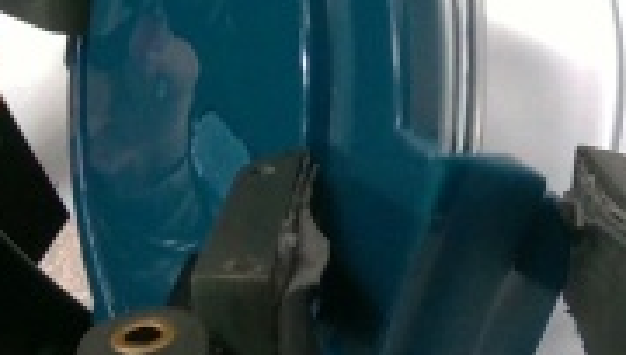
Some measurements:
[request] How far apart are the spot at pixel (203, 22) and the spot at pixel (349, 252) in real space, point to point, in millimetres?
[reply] Somewhere around 70 millimetres.
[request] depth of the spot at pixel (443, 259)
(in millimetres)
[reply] 86 millimetres.
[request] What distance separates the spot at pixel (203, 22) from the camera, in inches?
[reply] 5.8 inches.
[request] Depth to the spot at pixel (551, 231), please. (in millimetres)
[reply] Roughly 94 millimetres.
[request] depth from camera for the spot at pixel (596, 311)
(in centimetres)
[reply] 8.5 centimetres from the camera.
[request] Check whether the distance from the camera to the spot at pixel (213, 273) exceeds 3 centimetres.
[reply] Yep.
